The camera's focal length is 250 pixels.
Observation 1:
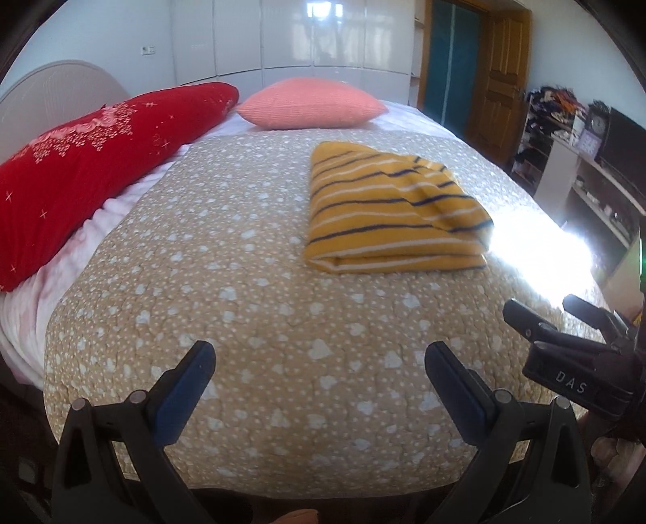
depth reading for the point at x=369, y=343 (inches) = 7.5
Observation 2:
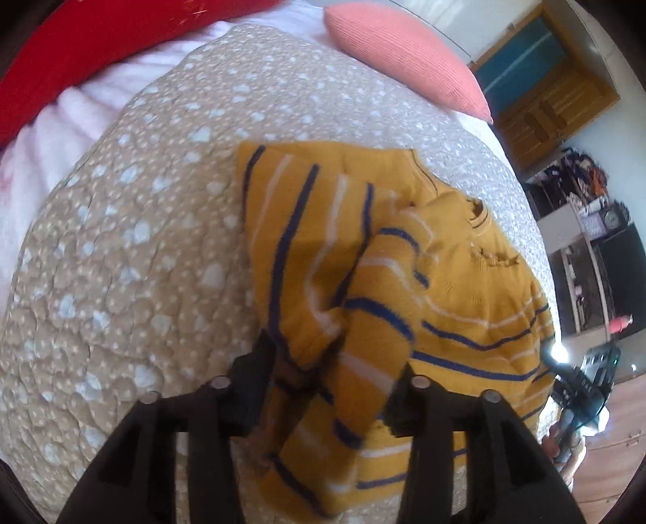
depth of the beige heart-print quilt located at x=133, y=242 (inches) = 4.5
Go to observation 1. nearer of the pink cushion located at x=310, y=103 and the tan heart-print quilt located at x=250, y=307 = tan heart-print quilt
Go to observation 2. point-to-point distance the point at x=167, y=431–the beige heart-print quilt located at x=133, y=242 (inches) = 4.3
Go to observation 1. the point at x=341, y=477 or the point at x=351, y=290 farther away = point at x=351, y=290
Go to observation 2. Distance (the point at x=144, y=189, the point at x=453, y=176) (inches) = 14.5
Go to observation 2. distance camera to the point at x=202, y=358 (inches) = 4.5
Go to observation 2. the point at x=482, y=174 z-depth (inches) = 14.6
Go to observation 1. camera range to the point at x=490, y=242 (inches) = 8.7
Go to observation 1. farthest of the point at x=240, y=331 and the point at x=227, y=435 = point at x=240, y=331
